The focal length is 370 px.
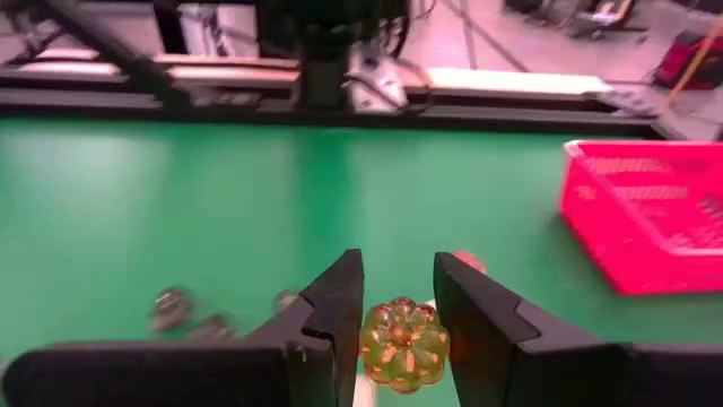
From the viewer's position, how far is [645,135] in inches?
15.97

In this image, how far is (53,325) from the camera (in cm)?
19.7

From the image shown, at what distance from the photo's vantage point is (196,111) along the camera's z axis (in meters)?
0.354

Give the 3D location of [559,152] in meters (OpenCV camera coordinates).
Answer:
(0.199, -0.054, 0.374)

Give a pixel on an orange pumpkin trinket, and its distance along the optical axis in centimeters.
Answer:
(403, 344), 7.7 centimeters

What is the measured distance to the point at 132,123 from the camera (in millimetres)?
352

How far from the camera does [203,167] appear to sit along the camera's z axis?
312 millimetres

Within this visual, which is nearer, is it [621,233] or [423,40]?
[621,233]

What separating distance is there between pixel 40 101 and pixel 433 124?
0.383m

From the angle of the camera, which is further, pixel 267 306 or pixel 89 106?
pixel 89 106

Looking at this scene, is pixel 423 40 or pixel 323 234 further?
pixel 423 40

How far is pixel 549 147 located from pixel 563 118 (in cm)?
4.8

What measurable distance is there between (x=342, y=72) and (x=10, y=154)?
0.969 feet

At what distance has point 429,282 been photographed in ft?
0.785

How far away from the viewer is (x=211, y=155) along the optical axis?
0.327 meters

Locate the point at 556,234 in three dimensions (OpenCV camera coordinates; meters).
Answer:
(0.149, 0.023, 0.284)

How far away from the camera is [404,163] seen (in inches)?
13.36

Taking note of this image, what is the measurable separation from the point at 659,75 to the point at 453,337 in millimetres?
3821
